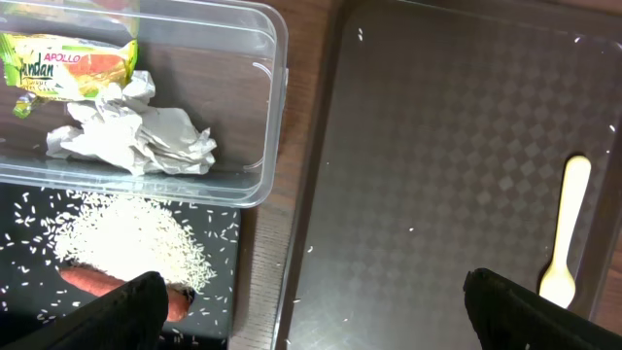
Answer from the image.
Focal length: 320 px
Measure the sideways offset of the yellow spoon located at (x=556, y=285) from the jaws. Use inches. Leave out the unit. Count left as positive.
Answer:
-9.4
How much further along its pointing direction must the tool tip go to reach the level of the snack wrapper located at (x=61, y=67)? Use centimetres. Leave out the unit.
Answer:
21.9
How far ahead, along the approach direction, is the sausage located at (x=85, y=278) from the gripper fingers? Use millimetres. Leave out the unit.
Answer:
162
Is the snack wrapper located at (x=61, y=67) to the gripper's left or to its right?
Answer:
left
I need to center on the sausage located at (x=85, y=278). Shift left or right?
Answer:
left
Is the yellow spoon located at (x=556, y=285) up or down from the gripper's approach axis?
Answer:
down
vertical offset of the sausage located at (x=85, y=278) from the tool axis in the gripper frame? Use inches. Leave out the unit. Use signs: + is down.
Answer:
6.1
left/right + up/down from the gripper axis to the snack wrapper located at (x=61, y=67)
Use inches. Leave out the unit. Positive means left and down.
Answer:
[8.8, -1.4]
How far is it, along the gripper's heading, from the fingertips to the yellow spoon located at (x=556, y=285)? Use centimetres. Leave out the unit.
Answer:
15.8
